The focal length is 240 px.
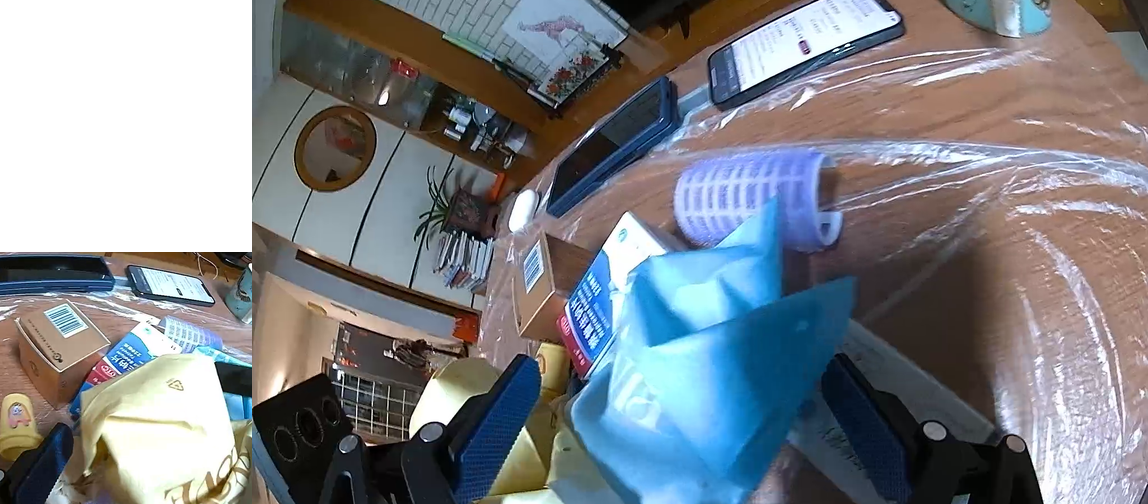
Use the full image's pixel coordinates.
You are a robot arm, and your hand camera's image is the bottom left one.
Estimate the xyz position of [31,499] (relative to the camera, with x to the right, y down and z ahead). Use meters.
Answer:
(-0.037, 0.044, 0.075)

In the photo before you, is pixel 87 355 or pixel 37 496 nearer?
pixel 37 496

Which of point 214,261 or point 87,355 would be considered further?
point 214,261

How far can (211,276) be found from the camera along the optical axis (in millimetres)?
1278

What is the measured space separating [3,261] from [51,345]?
0.587 feet

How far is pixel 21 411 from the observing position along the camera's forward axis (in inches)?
6.07

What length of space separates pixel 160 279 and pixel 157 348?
0.185 metres

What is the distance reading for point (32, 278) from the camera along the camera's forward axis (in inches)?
9.38

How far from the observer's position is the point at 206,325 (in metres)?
0.323

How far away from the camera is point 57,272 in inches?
10.09

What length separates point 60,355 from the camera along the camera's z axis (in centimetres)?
15.3

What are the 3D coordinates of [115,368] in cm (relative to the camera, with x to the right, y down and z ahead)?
(-0.8, -0.7, 17.4)

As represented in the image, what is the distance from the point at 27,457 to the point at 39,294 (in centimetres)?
21.7

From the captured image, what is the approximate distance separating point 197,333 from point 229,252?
4.770 feet

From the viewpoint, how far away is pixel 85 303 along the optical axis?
26.6cm

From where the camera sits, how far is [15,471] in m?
0.077

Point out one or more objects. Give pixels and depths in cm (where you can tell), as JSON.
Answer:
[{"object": "small yellow cup", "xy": [16, 423], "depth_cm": 14.5}, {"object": "tablet", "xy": [49, 274], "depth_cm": 25.0}, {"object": "cardboard box", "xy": [61, 345], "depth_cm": 15.7}, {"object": "lit phone", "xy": [169, 285], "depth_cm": 33.2}, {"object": "blue-and-white carton", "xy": [127, 357], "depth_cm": 18.2}, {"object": "crumpled yellow bag", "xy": [173, 450]}]

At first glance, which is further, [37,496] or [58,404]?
[58,404]
